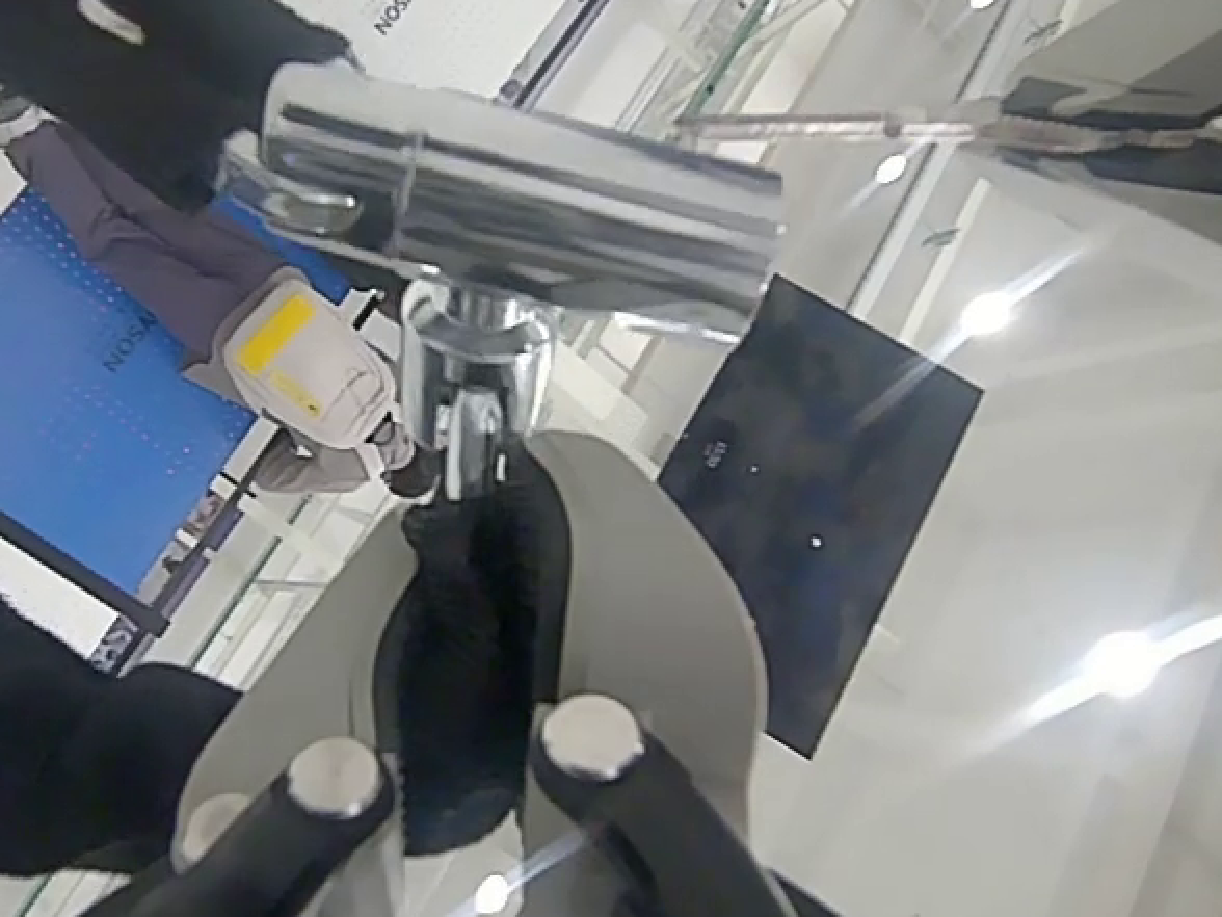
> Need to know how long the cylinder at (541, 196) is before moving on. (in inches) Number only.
2.0
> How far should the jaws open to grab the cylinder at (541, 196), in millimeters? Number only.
16
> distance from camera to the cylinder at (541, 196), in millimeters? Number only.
93
